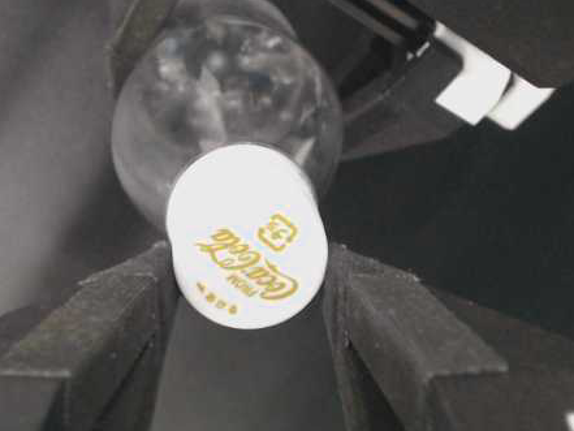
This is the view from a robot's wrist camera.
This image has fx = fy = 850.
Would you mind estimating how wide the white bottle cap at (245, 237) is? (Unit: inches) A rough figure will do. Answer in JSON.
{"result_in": 1}
